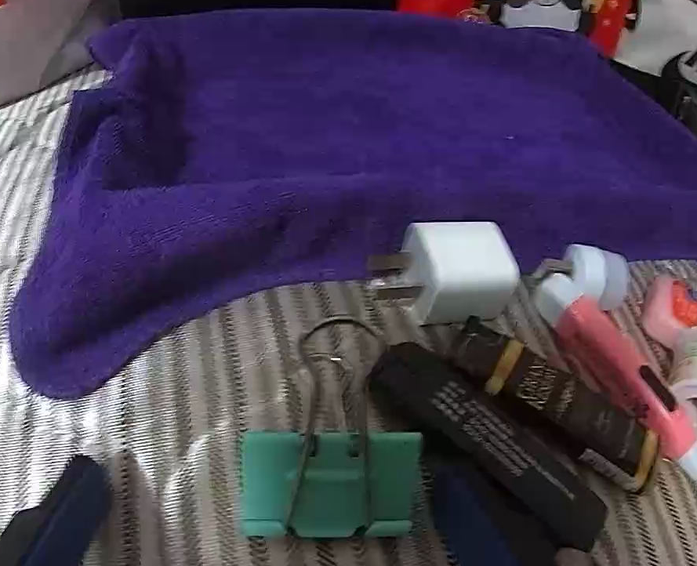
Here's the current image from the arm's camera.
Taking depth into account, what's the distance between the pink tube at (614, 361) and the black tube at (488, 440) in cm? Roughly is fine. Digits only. 6
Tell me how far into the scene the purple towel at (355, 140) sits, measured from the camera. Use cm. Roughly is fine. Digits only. 22
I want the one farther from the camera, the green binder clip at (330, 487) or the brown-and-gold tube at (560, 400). brown-and-gold tube
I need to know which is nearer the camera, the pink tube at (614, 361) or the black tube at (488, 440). black tube
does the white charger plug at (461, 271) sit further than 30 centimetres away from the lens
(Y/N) N
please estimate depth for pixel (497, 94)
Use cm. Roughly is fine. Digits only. 29
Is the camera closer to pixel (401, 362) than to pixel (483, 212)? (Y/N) Y
